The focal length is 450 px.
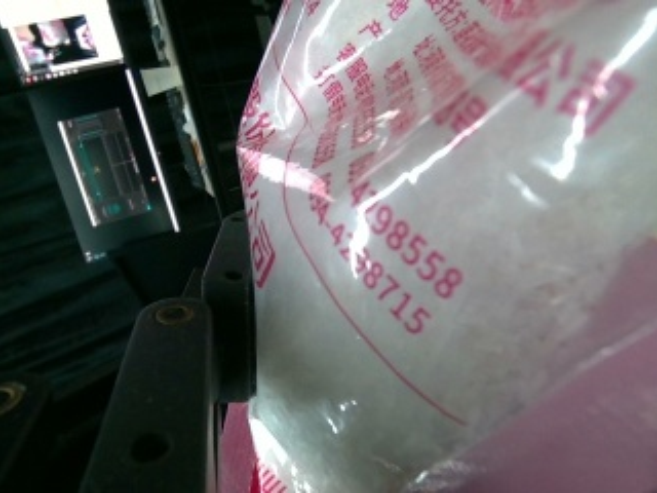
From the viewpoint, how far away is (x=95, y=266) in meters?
2.180

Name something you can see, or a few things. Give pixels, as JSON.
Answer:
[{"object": "bag", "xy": [440, 206]}]

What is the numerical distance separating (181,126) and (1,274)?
140.4cm

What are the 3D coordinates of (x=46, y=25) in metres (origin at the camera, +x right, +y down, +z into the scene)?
(-0.979, -0.767, 1.473)

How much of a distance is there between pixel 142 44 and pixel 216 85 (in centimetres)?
36.6

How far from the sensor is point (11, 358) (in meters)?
2.183

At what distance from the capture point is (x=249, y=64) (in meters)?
1.902

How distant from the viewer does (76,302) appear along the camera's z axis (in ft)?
7.223

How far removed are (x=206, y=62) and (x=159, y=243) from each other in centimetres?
79.4

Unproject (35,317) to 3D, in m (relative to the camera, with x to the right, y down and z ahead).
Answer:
(-1.494, 0.362, 2.170)

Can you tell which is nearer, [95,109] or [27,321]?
[95,109]

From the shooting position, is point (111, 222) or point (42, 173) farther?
point (42, 173)

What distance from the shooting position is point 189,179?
1.771m

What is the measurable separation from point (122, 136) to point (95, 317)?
107.9 centimetres

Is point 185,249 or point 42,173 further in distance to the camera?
point 42,173

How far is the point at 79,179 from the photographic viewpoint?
165.0 centimetres

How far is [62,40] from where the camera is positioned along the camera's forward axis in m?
1.498

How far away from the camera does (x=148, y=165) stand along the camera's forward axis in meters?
1.684
